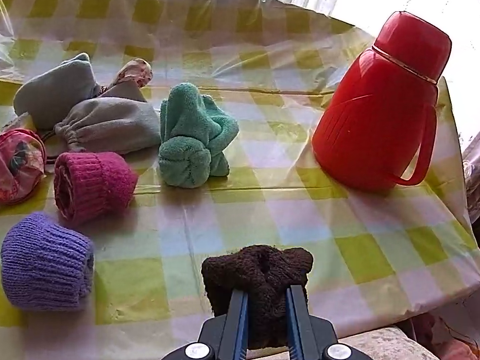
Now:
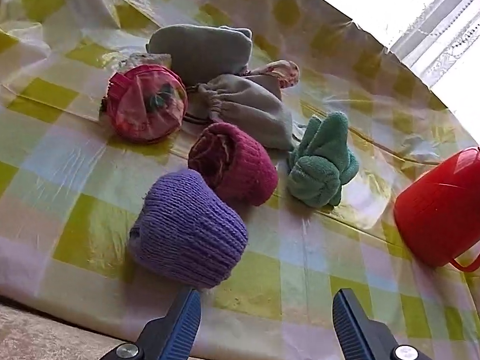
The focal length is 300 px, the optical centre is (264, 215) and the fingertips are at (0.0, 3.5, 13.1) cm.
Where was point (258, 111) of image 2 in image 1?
[112, 122]
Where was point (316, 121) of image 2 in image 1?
[164, 104]
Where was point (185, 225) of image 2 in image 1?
[26, 263]
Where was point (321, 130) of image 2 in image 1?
[168, 111]
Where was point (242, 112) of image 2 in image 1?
[96, 131]
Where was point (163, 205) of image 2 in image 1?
[7, 254]
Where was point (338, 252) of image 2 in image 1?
[236, 223]
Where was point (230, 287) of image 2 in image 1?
[109, 301]
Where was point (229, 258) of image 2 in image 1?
[69, 278]
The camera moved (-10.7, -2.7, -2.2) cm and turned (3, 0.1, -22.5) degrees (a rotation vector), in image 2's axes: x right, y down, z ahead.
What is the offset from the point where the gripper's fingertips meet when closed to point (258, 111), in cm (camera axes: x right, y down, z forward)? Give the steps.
Same point in image 1: (112, 122)
Lens distortion: too large to triangulate
Depth by eye ~ 30.3 cm
Right of the camera ~ -0.7 cm
Down from the camera ~ -11.0 cm
From the fingertips = (right, down, depth) - fingertips = (-0.7, -11.0, 30.3) - (0.0, 3.5, 13.1) = (-0.7, -14.5, 17.2) cm
Between the fingers? no
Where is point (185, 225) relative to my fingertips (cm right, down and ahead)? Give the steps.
Same point in image 1: (26, 263)
Lens distortion: too large to triangulate
Depth by eye ~ 16.3 cm
Right of the camera = (x - centre x) * depth / focal length = (185 - 264) * 16.3 / 300 = -4.3 cm
Down from the camera = (y - centre y) * depth / focal length = (225 - 215) * 16.3 / 300 = 0.5 cm
From the fingertips = (right, down, depth) - fingertips = (-4.3, 0.5, 16.3) - (0.0, 3.5, 13.1) = (-4.3, -3.0, 3.2) cm
Between the fingers? no
